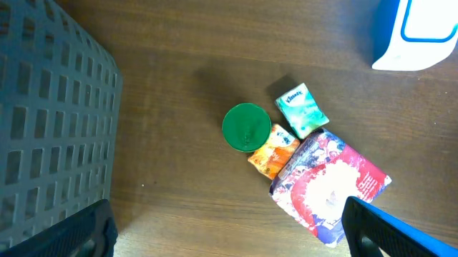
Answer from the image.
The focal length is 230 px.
the grey basket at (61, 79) sideways correction (m; use signs: + is left) ... 0.176
the teal packet distance from fingertips (m) ... 0.294
the green lid distance from fingertips (m) ... 0.219
remaining stroke from the gripper tips to the grey basket (m) ... 0.167
wrist frame vert delta from the gripper's centerline to the grey basket (m; use signs: + is up) ... 0.013
